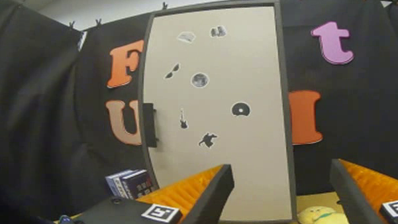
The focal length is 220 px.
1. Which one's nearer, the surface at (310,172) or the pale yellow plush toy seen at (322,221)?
pale yellow plush toy seen at (322,221)
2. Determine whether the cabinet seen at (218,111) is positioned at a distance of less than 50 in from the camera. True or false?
True
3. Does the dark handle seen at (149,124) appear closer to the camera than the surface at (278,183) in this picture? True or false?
False
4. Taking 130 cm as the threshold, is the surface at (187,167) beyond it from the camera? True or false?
False
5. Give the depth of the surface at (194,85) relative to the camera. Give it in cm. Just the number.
62.5
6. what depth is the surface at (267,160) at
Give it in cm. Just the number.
55.1
